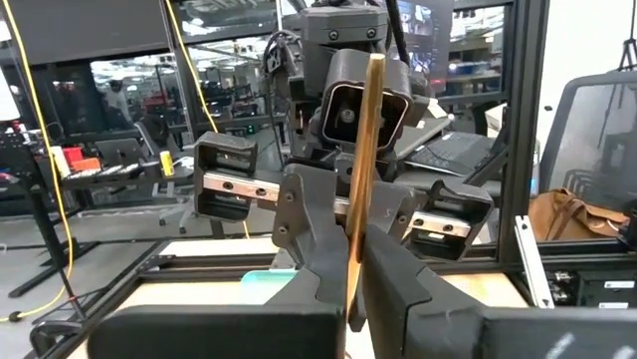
(1) Please estimate how far the gold utensil at (x=363, y=179) lies from the spot at (x=618, y=305). Measure in cm. Tell me briefly.
Solution: Somewhere around 70.5 centimetres.
(2) Which one is more distant from the lens: the spot at (x=101, y=115) or the gold utensil at (x=363, y=179)? Tell me briefly.
Solution: the spot at (x=101, y=115)
(3) What's the z-distance of the spot at (x=365, y=228) from the camera? Measure in cm. Answer in a sentence.
Solution: The camera is 10.1 centimetres from the spot at (x=365, y=228).
(4) What is the distance between the spot at (x=589, y=249) and the spot at (x=365, y=228), measured point to point? Measure in cm. Tell me briefly.
Solution: roughly 68.9 centimetres
(5) Report the depth value at the spot at (x=297, y=224). Measure in cm. Tell me briefly.
Solution: Roughly 18.7 centimetres from the viewpoint.
(6) What distance is the spot at (x=460, y=165) from the camera at? Measure in cm. Tell me briefly.
Solution: 89.8 centimetres or so.
(7) Which has more distance from the camera: the spot at (x=99, y=162) or the spot at (x=618, y=305)? Answer in a sentence.
Solution: The spot at (x=99, y=162) is farther.
